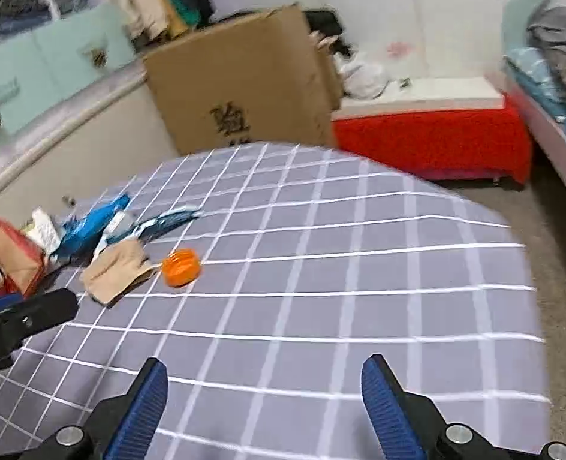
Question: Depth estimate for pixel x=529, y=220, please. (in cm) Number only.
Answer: 117.1

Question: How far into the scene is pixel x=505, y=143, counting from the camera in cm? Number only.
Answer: 120.6

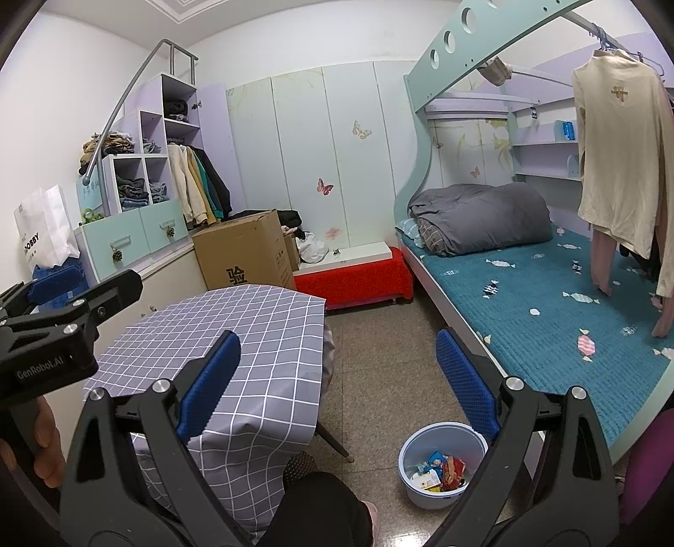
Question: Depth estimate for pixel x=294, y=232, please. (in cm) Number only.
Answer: 179.8

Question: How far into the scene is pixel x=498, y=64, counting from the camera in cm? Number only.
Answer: 70.1

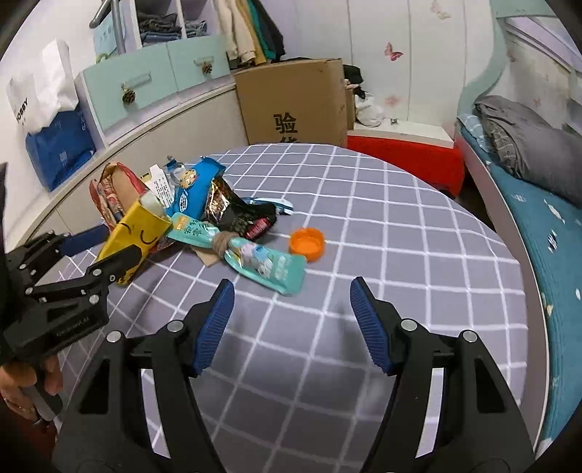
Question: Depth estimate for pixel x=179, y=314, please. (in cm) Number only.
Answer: 15.7

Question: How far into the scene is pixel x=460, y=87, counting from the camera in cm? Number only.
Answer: 96.8

